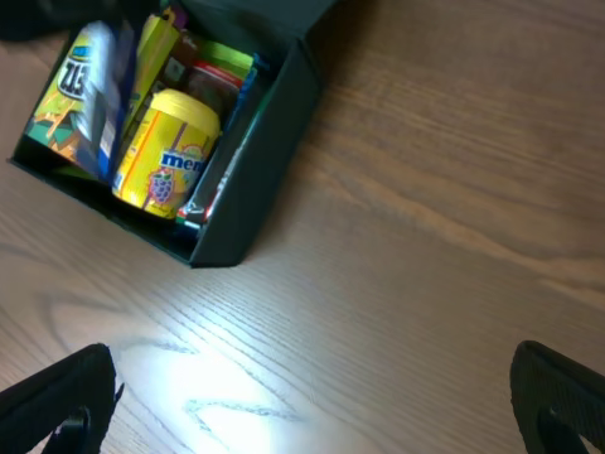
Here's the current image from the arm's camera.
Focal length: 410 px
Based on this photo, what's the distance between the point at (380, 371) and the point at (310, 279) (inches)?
Roughly 3.6 inches
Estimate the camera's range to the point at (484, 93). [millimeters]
Roughly 325 millimeters
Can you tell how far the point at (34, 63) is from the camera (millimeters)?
Roughly 451 millimeters
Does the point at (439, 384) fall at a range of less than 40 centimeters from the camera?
Yes
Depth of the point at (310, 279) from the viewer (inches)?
Roughly 13.7 inches
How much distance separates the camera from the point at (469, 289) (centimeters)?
Roughly 31.5 centimeters
